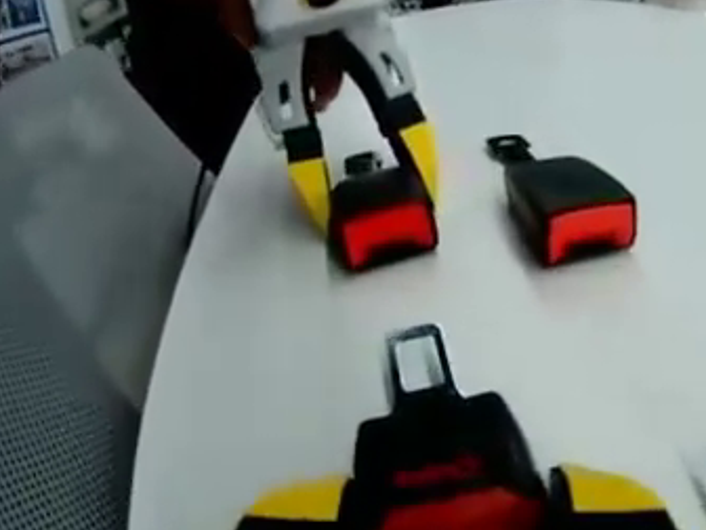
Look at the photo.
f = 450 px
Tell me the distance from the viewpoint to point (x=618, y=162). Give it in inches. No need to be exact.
approximately 10 inches
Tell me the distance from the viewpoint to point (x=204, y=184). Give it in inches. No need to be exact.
approximately 16 inches
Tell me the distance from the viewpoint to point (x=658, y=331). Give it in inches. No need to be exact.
approximately 6 inches
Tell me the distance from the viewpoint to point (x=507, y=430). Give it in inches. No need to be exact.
approximately 4 inches
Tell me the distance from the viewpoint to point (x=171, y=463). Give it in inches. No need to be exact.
approximately 6 inches
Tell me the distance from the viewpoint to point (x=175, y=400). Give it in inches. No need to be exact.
approximately 7 inches
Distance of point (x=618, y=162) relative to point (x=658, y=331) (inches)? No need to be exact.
approximately 6 inches
